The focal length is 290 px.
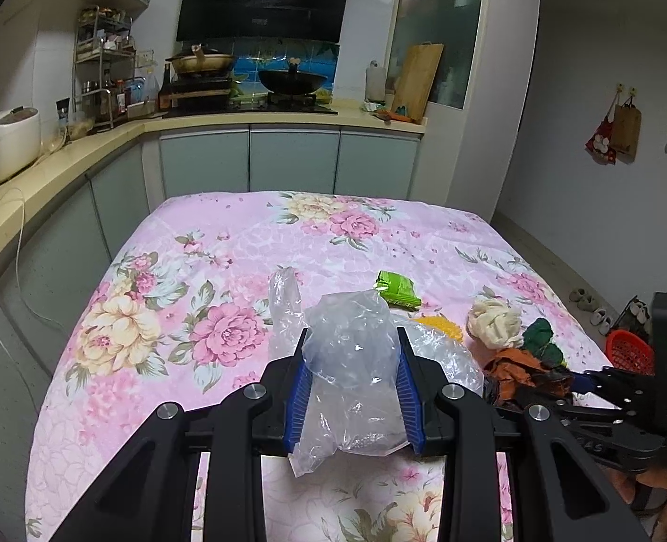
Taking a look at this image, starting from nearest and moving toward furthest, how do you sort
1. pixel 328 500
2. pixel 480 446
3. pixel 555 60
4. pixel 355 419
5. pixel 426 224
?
pixel 480 446, pixel 355 419, pixel 328 500, pixel 426 224, pixel 555 60

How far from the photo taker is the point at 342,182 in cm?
122.4

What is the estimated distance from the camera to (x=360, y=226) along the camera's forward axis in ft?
1.499

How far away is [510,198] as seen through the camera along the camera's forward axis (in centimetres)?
219.7

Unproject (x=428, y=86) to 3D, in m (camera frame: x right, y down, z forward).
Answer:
(0.406, -0.810, 1.038)

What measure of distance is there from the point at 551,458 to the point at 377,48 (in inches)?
73.61

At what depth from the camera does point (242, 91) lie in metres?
1.312

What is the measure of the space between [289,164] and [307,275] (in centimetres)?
88.6

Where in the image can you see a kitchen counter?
(68, 156)

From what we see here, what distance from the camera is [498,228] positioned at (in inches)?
87.85

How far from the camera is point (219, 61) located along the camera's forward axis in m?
0.924

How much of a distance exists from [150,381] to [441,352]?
0.233 metres

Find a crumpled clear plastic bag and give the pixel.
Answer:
[351,368]

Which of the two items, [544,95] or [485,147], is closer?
[485,147]

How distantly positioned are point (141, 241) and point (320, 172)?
3.032 feet

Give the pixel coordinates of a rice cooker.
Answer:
(6, 142)

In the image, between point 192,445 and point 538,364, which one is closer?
point 192,445

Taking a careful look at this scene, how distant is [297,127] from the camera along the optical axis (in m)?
1.033

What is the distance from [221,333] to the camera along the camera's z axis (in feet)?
0.857

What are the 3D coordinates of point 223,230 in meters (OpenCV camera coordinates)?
(-0.159, -0.058, 0.399)
